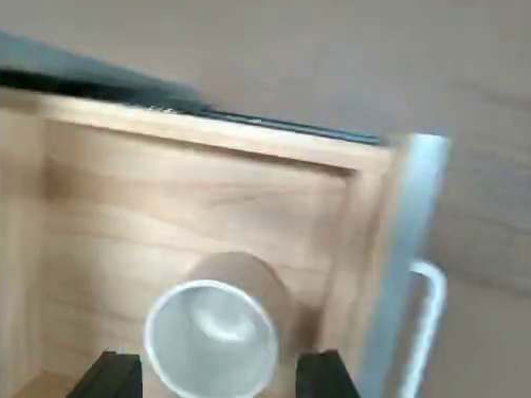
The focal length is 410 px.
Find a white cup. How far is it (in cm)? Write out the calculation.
Position in the image: (209, 333)
Edges: (164, 382), (282, 283)
Span in pixels = sqrt((282 - 164)^2 + (382 - 283)^2) = 154 px
True span: about 11.8 cm
Distance from the camera = focal length * true span / span in pixels = 410 * 11.8 / 154 = 31.4 cm
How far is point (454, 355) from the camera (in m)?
0.516
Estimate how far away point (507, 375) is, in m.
0.508
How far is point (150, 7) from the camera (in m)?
0.484
